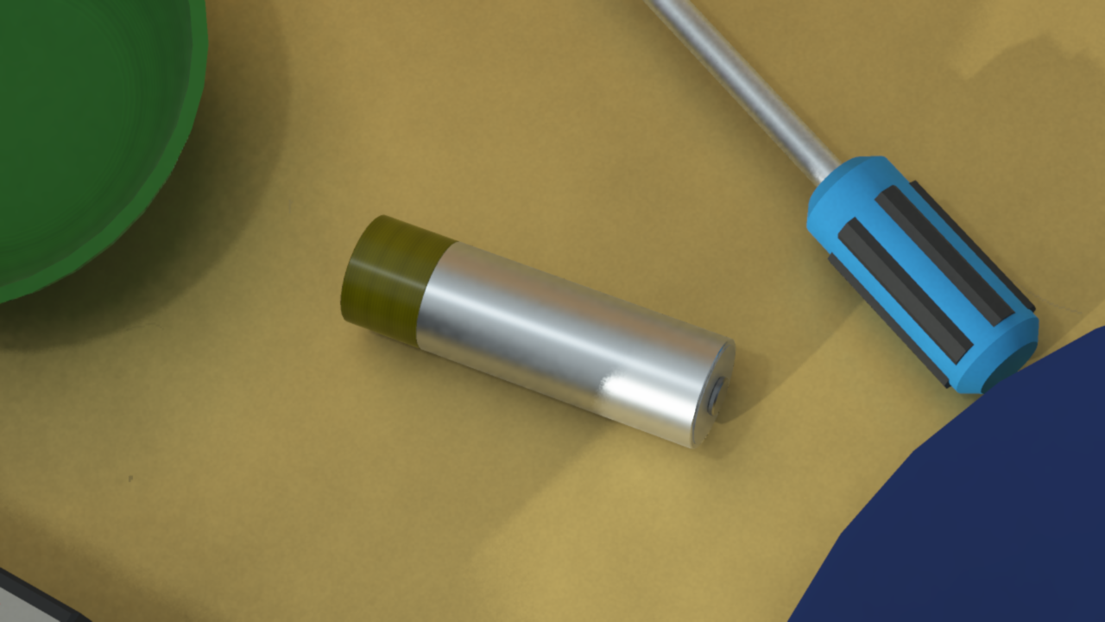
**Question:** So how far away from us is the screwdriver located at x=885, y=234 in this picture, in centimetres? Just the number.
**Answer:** 52.5

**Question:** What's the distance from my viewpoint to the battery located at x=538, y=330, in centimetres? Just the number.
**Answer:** 52.8

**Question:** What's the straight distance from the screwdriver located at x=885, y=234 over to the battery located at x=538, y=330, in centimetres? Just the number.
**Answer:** 6.4

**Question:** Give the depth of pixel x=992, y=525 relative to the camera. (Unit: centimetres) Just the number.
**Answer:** 50.8

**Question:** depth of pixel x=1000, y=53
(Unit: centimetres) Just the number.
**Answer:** 55.3

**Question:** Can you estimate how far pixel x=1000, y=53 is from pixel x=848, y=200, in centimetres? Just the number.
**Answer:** 4.9

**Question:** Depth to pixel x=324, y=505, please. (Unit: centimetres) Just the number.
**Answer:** 54.6

